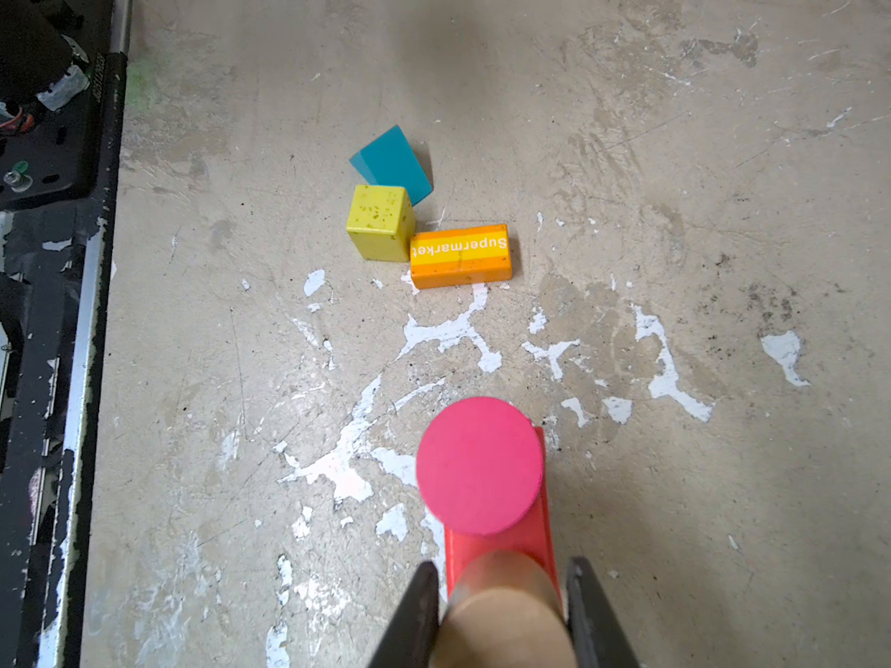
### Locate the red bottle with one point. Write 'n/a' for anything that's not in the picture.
n/a

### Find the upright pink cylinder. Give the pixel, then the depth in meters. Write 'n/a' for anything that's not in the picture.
479,465, 0.093 m

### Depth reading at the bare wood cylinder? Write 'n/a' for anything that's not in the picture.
0.073 m

